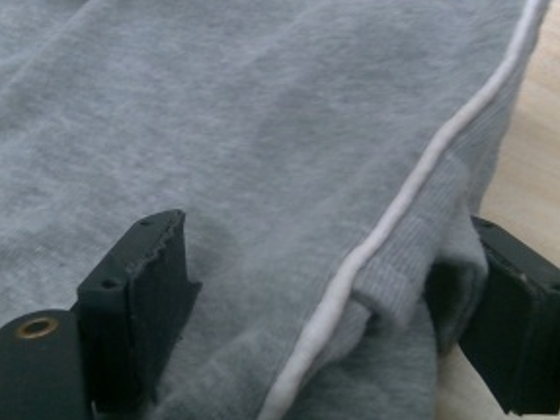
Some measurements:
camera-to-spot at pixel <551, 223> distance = 12 centimeters
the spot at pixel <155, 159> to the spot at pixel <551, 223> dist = 11 centimeters
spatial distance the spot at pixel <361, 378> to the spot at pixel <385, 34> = 8 centimeters
